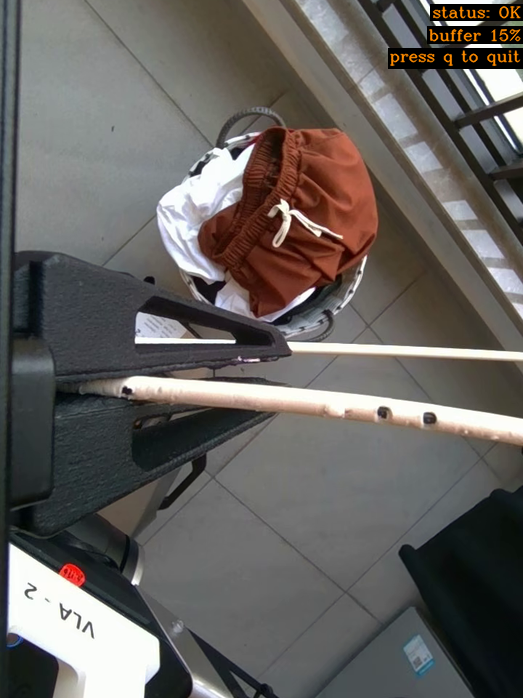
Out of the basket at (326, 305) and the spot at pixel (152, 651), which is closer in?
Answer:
the spot at pixel (152, 651)
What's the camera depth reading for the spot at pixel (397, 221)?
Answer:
1.243 m
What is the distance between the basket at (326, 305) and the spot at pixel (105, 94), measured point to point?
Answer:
0.701 m
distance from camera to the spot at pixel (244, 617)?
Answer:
1.486 m
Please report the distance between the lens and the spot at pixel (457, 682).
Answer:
1.292 m
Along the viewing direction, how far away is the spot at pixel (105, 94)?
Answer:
1.049 m
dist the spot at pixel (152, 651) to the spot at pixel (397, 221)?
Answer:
1.122 m
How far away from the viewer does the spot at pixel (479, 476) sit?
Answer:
1.519 m
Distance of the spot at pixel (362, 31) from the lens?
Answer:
0.869 m
